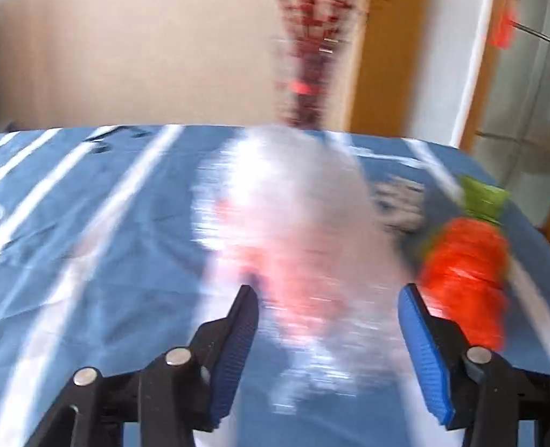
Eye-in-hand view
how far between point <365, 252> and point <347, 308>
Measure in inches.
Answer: 2.1 inches
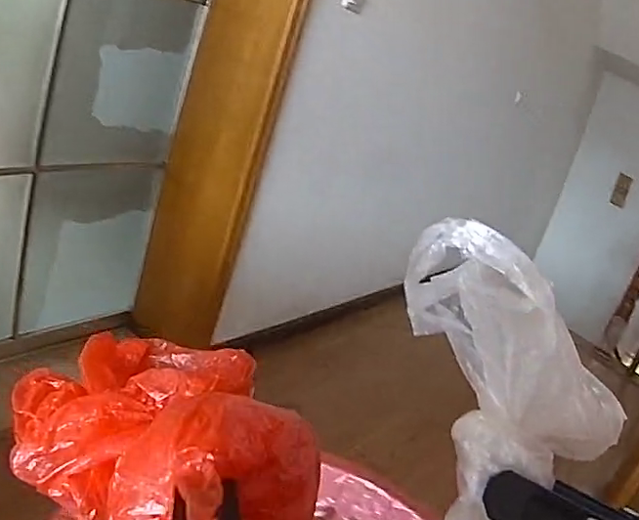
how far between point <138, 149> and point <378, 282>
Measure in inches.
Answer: 56.0 inches
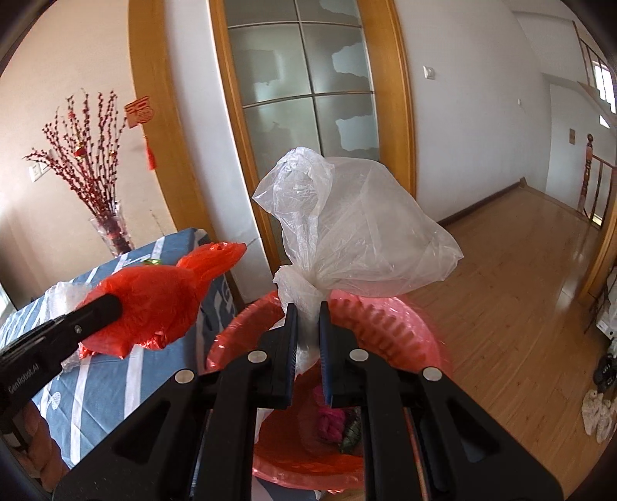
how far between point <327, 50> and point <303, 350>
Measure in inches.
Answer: 61.6 inches
